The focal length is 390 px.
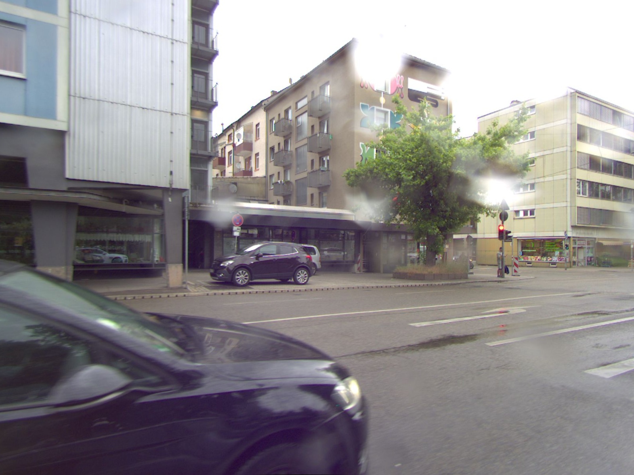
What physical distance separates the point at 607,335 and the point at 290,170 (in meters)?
30.8

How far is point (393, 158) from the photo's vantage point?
19.6 metres

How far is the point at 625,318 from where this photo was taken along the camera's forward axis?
8.19m

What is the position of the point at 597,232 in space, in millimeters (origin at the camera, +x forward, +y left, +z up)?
(48361, -33803, 624)

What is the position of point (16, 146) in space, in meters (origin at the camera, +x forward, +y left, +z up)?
(10.82, 8.55, 2.48)

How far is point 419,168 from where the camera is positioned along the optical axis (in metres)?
20.0

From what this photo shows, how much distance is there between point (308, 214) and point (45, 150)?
16234mm

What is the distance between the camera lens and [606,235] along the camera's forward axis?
1947 inches

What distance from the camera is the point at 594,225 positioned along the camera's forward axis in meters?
48.0

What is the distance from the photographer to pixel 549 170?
4564cm

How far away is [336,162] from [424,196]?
10.5 m

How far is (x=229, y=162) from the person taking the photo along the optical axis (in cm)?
4776

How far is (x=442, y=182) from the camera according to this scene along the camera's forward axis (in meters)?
19.3

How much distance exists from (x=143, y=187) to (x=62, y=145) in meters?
2.82

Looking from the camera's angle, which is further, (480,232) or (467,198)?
(480,232)

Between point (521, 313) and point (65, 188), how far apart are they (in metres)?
12.7

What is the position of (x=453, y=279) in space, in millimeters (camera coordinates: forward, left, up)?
(19488, -6735, -2007)

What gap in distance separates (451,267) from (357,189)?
958 centimetres

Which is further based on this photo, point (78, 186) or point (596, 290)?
point (596, 290)

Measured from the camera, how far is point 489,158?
16.2 meters

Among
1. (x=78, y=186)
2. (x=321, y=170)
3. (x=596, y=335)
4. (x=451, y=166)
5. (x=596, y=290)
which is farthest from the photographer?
(x=321, y=170)

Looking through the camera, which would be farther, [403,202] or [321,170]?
[321,170]

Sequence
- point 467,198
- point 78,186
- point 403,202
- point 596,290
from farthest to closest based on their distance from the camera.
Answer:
point 467,198
point 403,202
point 596,290
point 78,186
